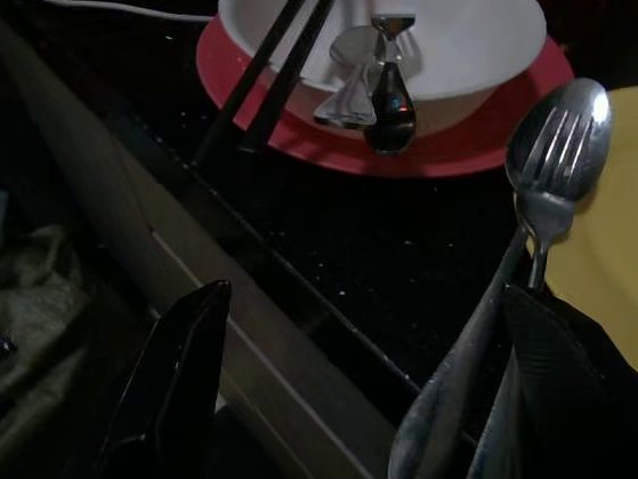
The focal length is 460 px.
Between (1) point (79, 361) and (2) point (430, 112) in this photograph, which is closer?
(2) point (430, 112)

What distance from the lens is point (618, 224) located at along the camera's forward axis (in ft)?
0.64

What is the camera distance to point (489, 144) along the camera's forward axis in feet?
0.68

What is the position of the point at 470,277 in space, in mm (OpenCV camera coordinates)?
(62, 15, 187)

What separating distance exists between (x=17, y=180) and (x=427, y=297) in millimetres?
898

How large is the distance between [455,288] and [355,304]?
1.62 inches

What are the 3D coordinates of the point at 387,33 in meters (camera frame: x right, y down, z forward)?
(0.029, -0.086, 0.191)

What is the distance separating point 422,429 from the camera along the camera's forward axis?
0.12m

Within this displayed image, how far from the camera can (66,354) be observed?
0.72 metres

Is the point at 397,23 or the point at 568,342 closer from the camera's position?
the point at 568,342

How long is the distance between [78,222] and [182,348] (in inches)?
35.57

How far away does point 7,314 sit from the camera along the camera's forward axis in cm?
68.8

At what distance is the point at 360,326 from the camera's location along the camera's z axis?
0.571ft

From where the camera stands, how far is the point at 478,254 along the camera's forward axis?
194 millimetres

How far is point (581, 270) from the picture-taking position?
0.17 meters

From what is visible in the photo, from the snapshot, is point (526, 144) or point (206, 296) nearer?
point (206, 296)

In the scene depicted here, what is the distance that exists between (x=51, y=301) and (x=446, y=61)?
699mm

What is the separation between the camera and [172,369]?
0.07 metres

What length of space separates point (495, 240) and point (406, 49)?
12.3 cm

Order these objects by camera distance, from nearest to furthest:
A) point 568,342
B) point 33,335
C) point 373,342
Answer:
1. point 568,342
2. point 373,342
3. point 33,335

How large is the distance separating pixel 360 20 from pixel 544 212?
14.8cm

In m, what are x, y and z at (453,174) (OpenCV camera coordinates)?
(0.056, -0.027, 0.190)

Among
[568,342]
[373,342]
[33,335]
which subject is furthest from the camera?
[33,335]
